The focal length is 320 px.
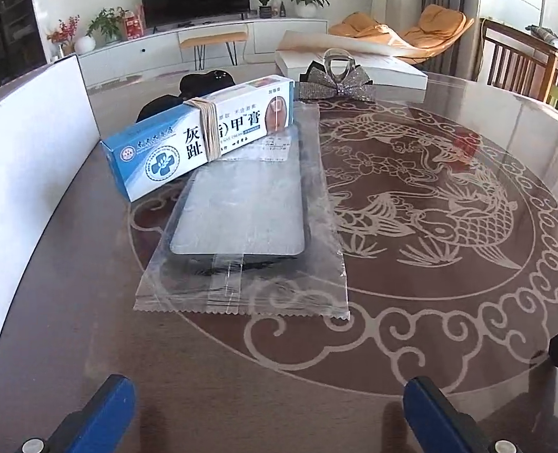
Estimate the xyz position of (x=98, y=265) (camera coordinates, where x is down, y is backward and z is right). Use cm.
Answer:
(1.9, -16.5, -10.4)

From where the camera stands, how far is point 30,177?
17.8 centimetres

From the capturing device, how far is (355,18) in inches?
76.18

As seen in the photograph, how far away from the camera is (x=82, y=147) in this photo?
10.31 inches

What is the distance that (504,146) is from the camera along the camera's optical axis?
0.298 m

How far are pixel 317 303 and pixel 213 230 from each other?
0.066 meters

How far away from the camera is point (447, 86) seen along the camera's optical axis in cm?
45.8

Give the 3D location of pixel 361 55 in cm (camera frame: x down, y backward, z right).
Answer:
(-27.7, -45.5, 12.9)

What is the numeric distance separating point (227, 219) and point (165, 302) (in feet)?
0.185

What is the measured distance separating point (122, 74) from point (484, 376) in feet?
9.901

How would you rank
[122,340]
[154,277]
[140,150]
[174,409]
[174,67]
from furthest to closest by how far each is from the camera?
[174,67] → [140,150] → [154,277] → [122,340] → [174,409]

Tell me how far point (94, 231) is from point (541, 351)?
0.275m

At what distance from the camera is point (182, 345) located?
12.9 cm

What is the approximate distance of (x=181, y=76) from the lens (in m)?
0.471

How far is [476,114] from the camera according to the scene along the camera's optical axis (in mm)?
369

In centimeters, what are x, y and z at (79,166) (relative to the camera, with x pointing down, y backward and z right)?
(-6.3, -25.5, -18.0)

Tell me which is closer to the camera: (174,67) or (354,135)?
(354,135)

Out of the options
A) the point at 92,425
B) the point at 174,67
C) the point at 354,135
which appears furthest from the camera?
the point at 174,67

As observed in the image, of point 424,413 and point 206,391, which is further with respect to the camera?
point 206,391

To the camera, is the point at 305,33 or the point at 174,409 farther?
the point at 305,33

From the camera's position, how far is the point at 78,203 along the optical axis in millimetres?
215

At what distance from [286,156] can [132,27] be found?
2844 mm

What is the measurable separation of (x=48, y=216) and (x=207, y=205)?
132 mm
